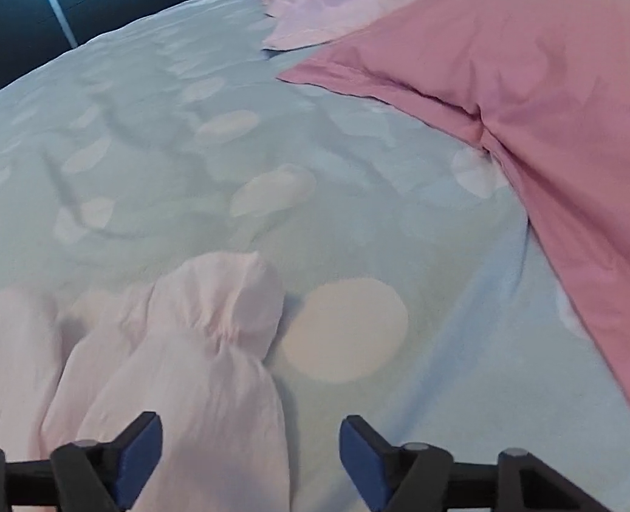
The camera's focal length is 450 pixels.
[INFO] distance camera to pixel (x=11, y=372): 0.256 meters.
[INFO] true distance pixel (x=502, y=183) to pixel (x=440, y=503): 0.274 meters.
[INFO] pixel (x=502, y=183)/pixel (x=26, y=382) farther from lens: Pixel (x=502, y=183).
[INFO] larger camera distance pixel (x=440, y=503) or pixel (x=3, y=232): Pixel (x=3, y=232).
